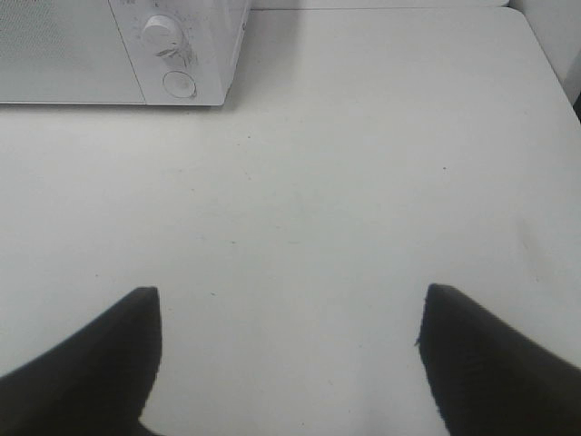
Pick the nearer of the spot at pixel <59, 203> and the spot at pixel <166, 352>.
the spot at pixel <166, 352>
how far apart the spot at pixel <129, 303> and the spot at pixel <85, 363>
2.4 centimeters
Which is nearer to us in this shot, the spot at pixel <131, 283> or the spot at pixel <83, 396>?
the spot at pixel <83, 396>
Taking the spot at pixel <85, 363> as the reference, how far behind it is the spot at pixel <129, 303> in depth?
2.3 centimeters
